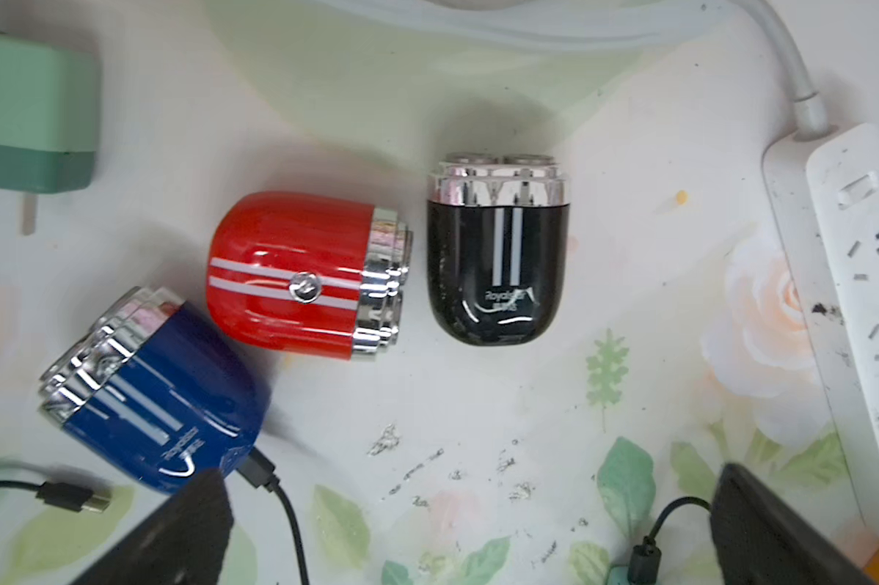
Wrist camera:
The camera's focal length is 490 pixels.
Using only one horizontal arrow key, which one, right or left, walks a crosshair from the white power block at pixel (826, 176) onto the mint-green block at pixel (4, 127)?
left
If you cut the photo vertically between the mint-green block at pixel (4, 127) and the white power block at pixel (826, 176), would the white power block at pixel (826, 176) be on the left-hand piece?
no
